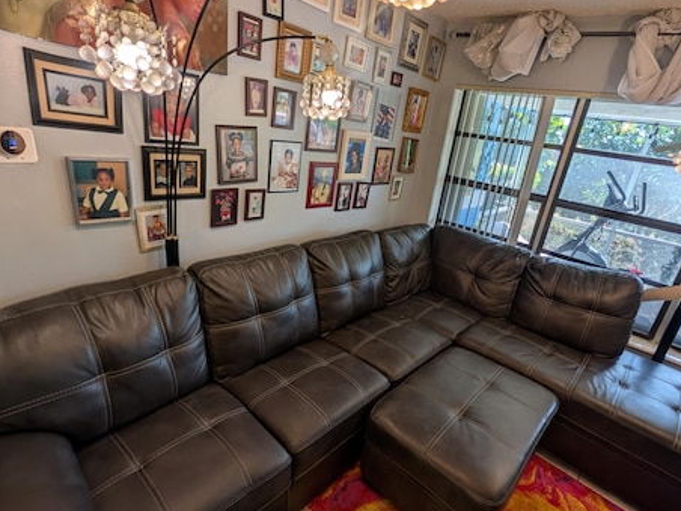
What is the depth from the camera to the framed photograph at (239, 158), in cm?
179.5
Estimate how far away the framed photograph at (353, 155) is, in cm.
243.6
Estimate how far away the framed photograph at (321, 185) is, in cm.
229.5
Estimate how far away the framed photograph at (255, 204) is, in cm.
198.1
